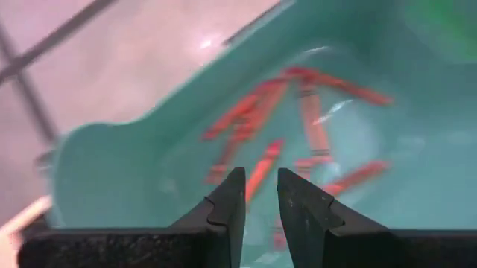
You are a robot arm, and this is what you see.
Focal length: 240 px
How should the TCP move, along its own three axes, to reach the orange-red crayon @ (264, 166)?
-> 1.3 centimetres to the right; 5.6 centimetres down; 12.2 centimetres forward
